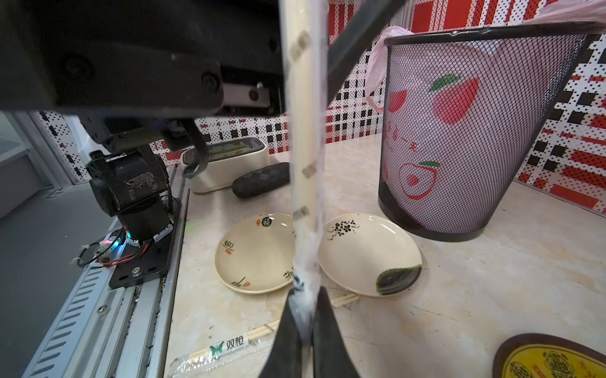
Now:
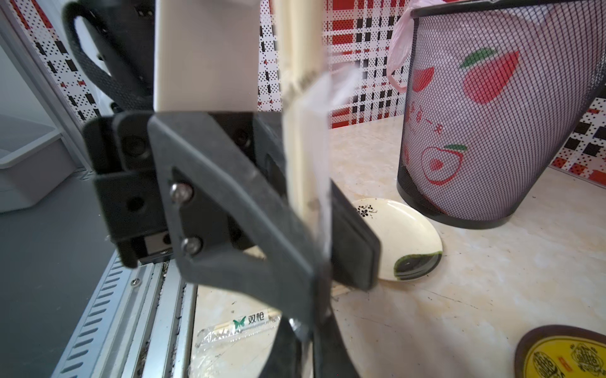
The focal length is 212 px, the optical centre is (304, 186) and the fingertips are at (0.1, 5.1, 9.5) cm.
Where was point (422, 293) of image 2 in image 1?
[404, 307]
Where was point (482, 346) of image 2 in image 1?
[462, 359]
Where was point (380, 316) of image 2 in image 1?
[364, 333]
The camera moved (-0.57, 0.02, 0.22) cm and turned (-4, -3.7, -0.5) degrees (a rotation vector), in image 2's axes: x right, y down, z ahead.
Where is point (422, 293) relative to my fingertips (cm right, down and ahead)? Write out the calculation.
Same point in image 1: (404, 307)
Lens distortion: small
With the camera's turn undone = (404, 307) rotated by (4, 3.7, 0.5) degrees = (416, 293)
Disparity in x = 416 − 422 = -6 px, too small to triangulate
Depth ≈ 26.1 cm
Right of the camera ≈ 14.5 cm
Down from the camera ≈ 12.3 cm
Offset = (right, down, depth) − fingertips = (14.5, 12.3, 26.1) − (0.1, 5.1, 9.5) = (14.4, 7.2, 16.6) cm
Between the fingers? no
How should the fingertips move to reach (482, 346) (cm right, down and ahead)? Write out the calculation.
Same point in image 1: (462, 359)
Lens distortion: small
With the camera's turn undone = (462, 359) rotated by (4, 3.7, 0.5) degrees = (473, 345)
Disparity in x = 473 − 482 = -9 px, too small to triangulate
Depth ≈ 21.4 cm
Right of the camera ≈ 17.9 cm
Down from the camera ≈ 15.2 cm
Offset = (right, down, depth) − fingertips = (17.9, 15.2, 21.4) − (0.1, 5.1, 9.5) = (17.8, 10.1, 11.9) cm
Between the fingers? no
